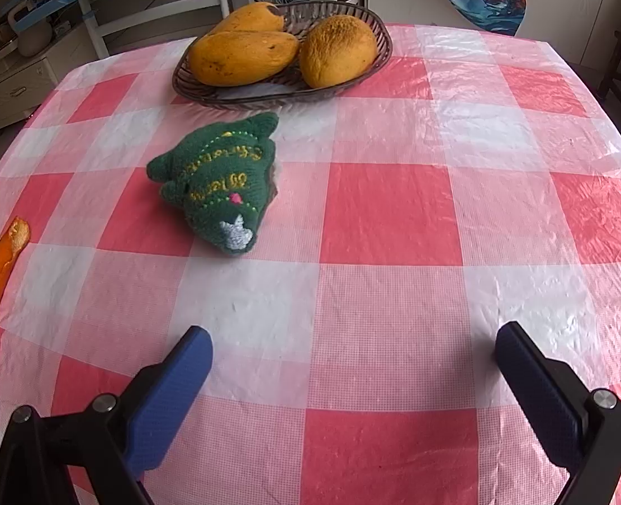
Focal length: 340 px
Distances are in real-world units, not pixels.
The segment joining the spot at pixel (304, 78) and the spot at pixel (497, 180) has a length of 12.0 centimetres.
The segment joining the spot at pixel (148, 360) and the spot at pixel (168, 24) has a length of 145.2 centimetres.
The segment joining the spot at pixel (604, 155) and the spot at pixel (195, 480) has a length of 25.3 centimetres.
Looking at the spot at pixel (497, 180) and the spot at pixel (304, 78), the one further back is the spot at pixel (304, 78).
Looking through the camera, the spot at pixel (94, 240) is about 14.9 centimetres away.
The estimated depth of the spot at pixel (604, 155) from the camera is 14.0 centimetres.
